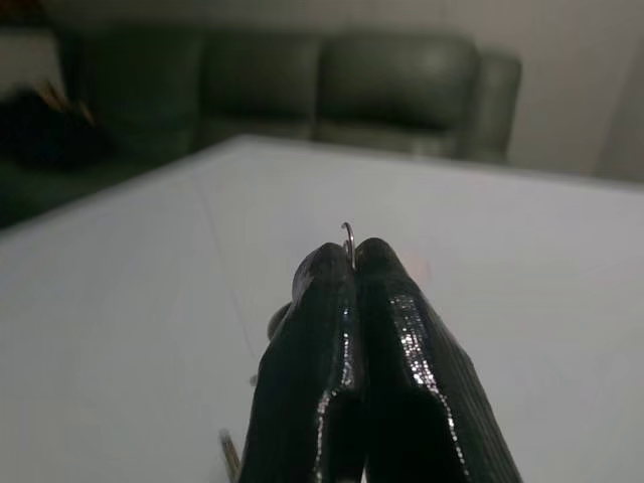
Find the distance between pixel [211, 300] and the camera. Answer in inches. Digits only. 12.9
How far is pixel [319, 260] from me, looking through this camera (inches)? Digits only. 3.5
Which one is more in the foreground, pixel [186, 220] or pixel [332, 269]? pixel [332, 269]
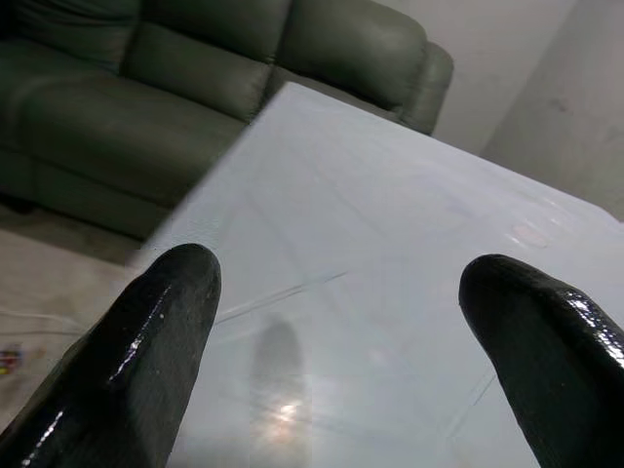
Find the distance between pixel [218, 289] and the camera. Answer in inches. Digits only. 4.1
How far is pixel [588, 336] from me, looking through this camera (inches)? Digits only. 2.5
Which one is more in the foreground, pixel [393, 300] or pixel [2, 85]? pixel [393, 300]
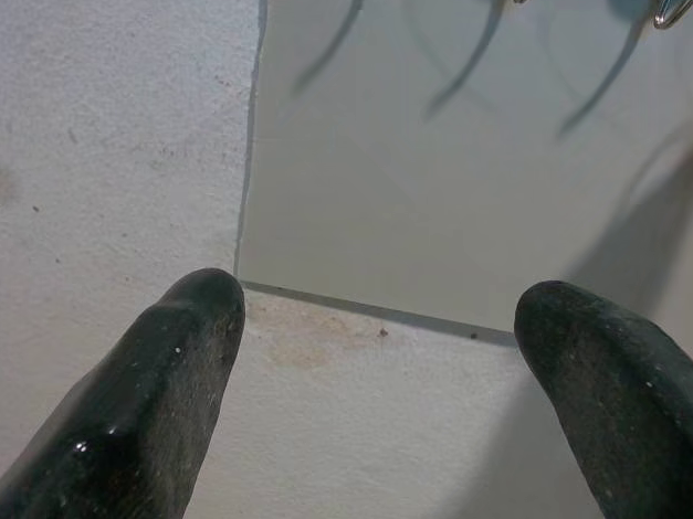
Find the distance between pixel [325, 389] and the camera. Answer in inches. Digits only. 11.4
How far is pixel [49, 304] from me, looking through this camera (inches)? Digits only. 11.2
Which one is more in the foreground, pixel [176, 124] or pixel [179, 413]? pixel [179, 413]
